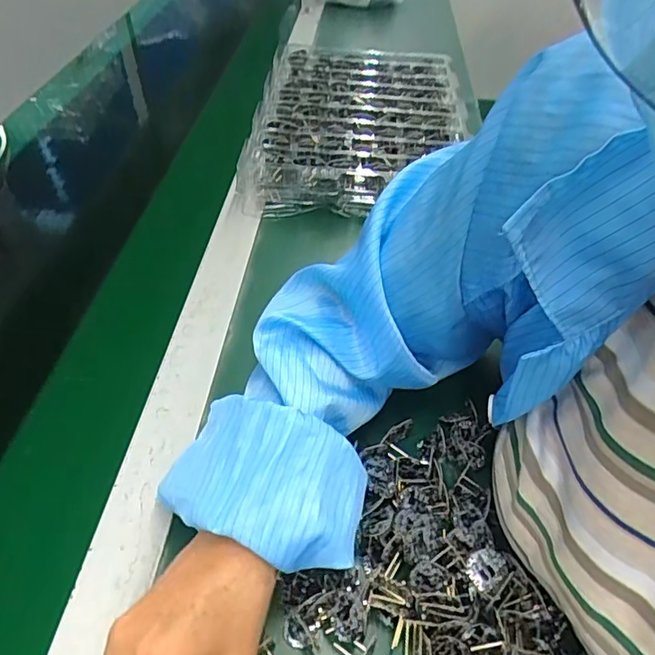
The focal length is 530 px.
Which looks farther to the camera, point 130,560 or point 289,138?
point 289,138

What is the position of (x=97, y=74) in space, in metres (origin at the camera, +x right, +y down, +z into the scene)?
(-0.452, -0.497, 1.041)

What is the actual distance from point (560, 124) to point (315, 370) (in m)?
0.215

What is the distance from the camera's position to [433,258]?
1.043 feet

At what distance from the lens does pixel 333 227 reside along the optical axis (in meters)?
0.619

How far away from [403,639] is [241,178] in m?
0.494

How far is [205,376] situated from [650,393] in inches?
13.20

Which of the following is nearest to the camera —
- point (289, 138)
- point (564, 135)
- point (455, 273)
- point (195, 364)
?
point (564, 135)

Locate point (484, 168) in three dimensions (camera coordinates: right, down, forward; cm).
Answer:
(8.3, -8.3, 27.8)

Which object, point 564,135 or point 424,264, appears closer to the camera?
point 564,135

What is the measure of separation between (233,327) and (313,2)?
94.3cm

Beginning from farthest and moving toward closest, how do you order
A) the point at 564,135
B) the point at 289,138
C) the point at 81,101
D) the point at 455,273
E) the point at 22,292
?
1. the point at 81,101
2. the point at 22,292
3. the point at 289,138
4. the point at 455,273
5. the point at 564,135

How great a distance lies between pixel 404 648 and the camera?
318 mm

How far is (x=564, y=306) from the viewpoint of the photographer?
23.7cm

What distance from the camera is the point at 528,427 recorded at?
314mm

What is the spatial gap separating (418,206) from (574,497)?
0.626ft

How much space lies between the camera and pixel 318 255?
1.941 feet

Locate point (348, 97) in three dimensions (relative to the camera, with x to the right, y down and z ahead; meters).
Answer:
(0.030, -0.323, 0.745)

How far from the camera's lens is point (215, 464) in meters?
0.316

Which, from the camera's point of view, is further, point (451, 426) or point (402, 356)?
point (451, 426)

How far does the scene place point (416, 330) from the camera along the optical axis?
0.377 metres

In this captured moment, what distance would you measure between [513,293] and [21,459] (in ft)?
1.232

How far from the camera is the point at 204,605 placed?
26.3 cm
